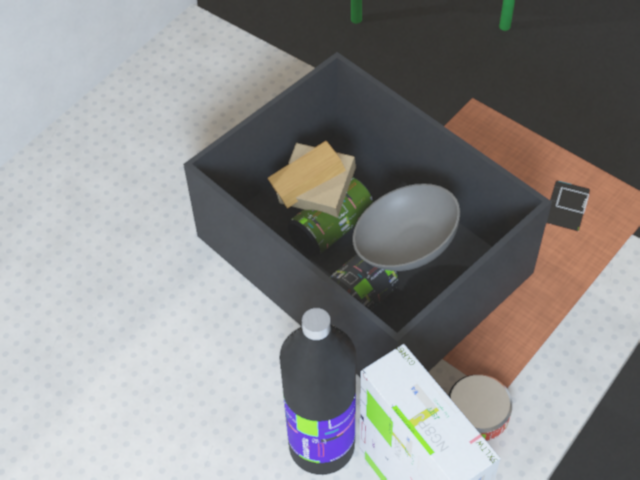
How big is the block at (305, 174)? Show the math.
Physical size ≈ 9.9 cm
Opposite edges: (278, 192), (336, 155)
Size in pixels = √((336 − 278)² + (192 − 155)²) = 69 px
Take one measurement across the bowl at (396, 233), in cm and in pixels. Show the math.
Physical size ≈ 15.3 cm
Opposite edges: (357, 253), (457, 203)
Size in pixels = √((457 − 357)² + (253 − 203)²) = 112 px
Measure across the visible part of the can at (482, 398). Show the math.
Physical size ≈ 8.5 cm
Opposite edges: (464, 377), (506, 427)
Size in pixels = √((506 − 464)² + (427 − 377)²) = 65 px
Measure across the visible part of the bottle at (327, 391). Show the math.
Physical size ≈ 8.3 cm
Opposite edges: (283, 391), (355, 391)
Size in pixels = 355 − 283 = 72 px
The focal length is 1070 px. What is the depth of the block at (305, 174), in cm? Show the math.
Distance = focal length × physical size / size in pixels = 1070 × 9.9 / 69 = 153.5 cm
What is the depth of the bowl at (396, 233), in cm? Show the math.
Distance = focal length × physical size / size in pixels = 1070 × 15.3 / 112 = 146.2 cm
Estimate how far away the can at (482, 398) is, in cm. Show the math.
Distance = focal length × physical size / size in pixels = 1070 × 8.5 / 65 = 139.9 cm
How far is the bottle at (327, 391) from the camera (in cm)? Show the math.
Distance = focal length × physical size / size in pixels = 1070 × 8.3 / 72 = 123.3 cm
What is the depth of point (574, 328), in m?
1.499
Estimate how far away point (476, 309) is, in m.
1.454
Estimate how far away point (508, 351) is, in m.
1.479
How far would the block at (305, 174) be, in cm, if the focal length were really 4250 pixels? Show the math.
Distance = focal length × physical size / size in pixels = 4250 × 9.9 / 69 = 609.8 cm
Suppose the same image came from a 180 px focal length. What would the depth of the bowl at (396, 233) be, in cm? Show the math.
Distance = focal length × physical size / size in pixels = 180 × 15.3 / 112 = 24.6 cm
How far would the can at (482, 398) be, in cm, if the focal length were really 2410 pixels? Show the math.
Distance = focal length × physical size / size in pixels = 2410 × 8.5 / 65 = 315.2 cm
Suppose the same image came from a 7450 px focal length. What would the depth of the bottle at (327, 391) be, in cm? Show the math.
Distance = focal length × physical size / size in pixels = 7450 × 8.3 / 72 = 858.8 cm
